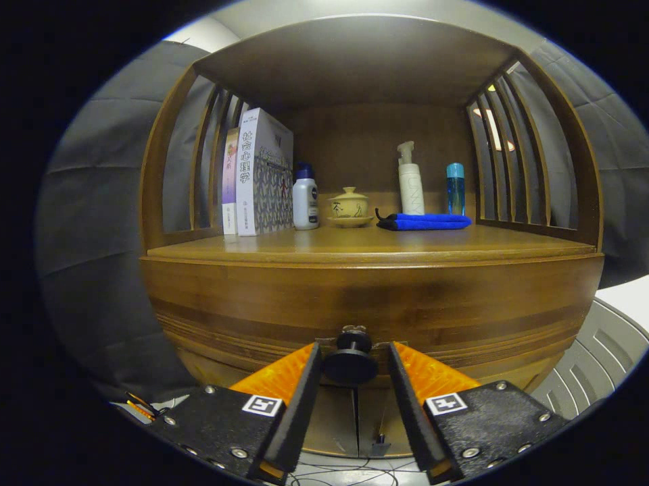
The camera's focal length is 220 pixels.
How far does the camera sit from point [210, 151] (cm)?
32.6
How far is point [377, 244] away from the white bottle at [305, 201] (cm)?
21.1
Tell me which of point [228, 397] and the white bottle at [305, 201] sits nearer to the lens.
point [228, 397]
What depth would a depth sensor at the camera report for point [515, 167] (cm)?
24.3
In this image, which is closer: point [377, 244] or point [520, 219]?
point [377, 244]
